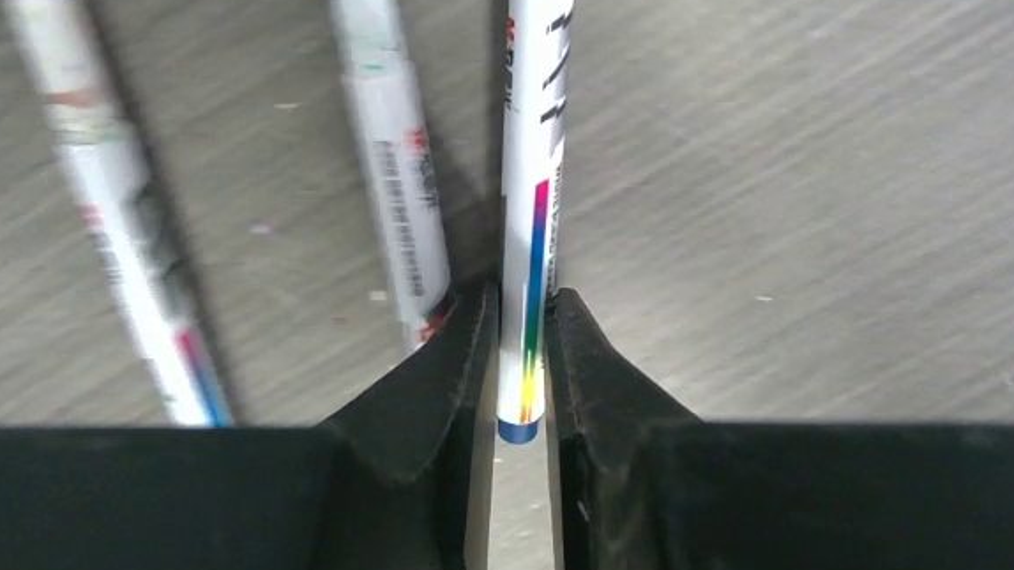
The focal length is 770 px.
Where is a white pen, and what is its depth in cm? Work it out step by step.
Location: (98, 147)
Edges: (64, 171), (138, 142)
Span in the image = √((138 − 64)² + (171 − 142)²) = 79 px
Real span ≈ 1.2 cm
Depth = focal length × real span ÷ span in the image = 770 × 1.2 ÷ 79 = 11.7 cm
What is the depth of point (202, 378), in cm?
13.9
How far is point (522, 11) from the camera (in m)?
0.119
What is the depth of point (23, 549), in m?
0.031
